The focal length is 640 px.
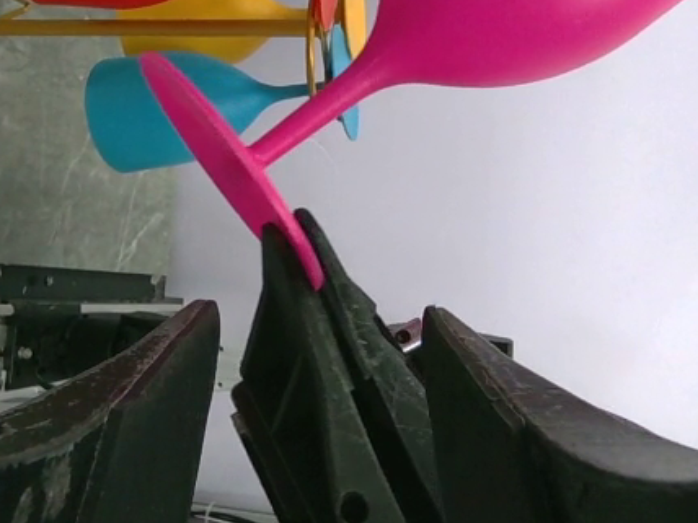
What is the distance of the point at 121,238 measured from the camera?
793 mm

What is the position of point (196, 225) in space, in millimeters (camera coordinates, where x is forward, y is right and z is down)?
(970, -234, -55)

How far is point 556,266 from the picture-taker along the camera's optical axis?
914 mm

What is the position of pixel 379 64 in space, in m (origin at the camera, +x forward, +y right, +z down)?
(0.171, 0.008, -0.054)

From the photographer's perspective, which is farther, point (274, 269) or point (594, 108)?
point (594, 108)

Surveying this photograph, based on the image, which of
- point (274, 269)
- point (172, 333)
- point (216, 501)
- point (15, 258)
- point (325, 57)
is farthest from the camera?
point (216, 501)

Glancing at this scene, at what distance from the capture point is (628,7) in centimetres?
16.7

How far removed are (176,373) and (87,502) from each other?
0.036 m

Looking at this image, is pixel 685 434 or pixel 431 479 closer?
pixel 431 479

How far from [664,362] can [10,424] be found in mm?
967

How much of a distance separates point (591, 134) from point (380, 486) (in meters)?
0.835

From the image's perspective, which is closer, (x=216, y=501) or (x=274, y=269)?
(x=274, y=269)

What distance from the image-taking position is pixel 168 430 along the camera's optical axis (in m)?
0.107

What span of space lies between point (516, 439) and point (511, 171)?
2.865 ft

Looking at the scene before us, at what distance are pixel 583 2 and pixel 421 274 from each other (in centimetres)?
77.4

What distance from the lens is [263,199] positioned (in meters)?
0.156

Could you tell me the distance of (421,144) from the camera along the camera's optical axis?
3.047 ft

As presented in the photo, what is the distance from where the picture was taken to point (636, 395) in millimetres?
912

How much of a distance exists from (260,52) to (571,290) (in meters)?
0.582

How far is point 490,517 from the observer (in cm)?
9.7

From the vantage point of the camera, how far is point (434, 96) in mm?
929

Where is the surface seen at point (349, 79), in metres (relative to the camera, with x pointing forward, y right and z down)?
(0.171, 0.000, -0.050)

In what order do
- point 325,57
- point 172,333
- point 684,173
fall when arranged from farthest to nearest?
point 684,173 → point 325,57 → point 172,333
